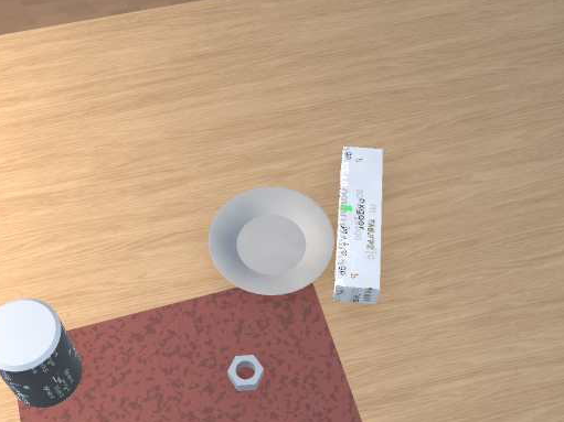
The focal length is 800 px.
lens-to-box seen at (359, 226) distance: 89.1 cm
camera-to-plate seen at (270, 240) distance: 91.8 cm
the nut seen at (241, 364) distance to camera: 83.1 cm
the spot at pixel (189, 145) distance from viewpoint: 99.5 cm
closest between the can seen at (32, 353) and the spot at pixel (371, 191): the can seen at (32, 353)
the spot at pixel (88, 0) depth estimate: 204.6 cm
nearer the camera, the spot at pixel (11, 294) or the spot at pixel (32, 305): the spot at pixel (32, 305)
